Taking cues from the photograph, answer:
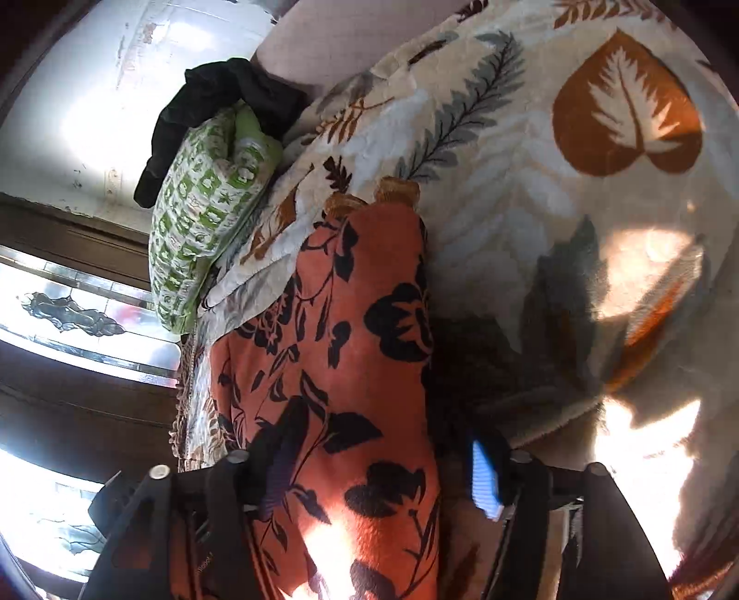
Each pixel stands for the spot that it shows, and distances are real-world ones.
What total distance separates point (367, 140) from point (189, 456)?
657mm

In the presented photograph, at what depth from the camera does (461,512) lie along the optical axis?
11.2 centimetres

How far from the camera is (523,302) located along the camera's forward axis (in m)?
0.12

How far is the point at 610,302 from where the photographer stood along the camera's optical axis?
0.09m

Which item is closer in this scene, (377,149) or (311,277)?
(311,277)

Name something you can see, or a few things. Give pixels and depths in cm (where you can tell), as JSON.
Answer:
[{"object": "window", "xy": [69, 314]}, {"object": "garment", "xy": [351, 346], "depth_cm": 10.3}]

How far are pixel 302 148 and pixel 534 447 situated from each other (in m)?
0.46

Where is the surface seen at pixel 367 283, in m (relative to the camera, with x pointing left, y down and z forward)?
(0.003, -0.016, 0.107)

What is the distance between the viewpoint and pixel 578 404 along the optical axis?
0.09 m

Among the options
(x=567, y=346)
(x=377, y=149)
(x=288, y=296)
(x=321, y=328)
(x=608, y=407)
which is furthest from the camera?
(x=377, y=149)

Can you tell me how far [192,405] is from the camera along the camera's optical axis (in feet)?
1.68

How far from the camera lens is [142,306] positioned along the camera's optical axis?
0.84 meters

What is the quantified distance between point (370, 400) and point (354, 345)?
2.1cm

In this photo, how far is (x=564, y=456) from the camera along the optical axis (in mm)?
89

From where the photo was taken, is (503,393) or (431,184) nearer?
(503,393)

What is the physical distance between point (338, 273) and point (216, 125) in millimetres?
462

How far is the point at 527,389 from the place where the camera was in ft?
0.36

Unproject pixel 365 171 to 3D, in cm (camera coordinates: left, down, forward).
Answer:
(0.9, -14.1, 23.4)
